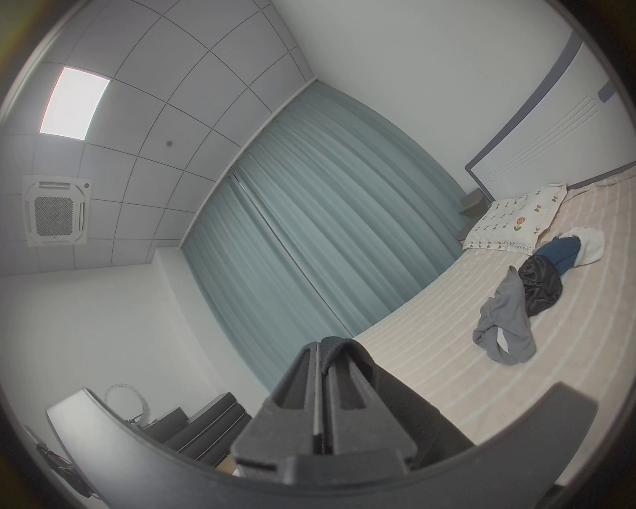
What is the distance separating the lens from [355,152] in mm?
1523

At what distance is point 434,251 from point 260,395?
2791 millimetres

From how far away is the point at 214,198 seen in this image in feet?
7.091

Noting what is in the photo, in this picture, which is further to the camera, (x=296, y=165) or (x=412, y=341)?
(x=296, y=165)

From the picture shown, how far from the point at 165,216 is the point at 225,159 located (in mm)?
1153

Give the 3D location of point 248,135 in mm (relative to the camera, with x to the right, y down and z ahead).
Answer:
(-882, -1532, 1827)

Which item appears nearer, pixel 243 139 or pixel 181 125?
pixel 181 125

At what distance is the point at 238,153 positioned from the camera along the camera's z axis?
194.9 cm

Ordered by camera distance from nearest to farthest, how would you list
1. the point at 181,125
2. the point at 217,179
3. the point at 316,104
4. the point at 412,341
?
the point at 412,341 → the point at 181,125 → the point at 316,104 → the point at 217,179

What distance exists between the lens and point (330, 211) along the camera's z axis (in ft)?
5.327

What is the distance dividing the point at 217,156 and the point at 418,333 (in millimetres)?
2613

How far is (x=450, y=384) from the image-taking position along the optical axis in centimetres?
34.6

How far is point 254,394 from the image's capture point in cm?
189.6

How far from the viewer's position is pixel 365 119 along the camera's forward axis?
1470 millimetres

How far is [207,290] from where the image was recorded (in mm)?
2293

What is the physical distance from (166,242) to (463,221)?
151.61 inches

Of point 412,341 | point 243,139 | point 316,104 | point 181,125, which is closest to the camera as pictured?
point 412,341

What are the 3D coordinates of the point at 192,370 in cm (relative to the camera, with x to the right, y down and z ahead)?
(-171.7, 158.5, 175.7)

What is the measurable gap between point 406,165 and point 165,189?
269.6 centimetres

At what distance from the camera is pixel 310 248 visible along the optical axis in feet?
5.574

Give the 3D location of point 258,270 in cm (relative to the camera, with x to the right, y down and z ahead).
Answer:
(-68.6, 17.6, 192.0)

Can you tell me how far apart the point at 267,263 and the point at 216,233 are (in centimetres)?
97.1

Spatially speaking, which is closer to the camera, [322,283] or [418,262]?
[418,262]
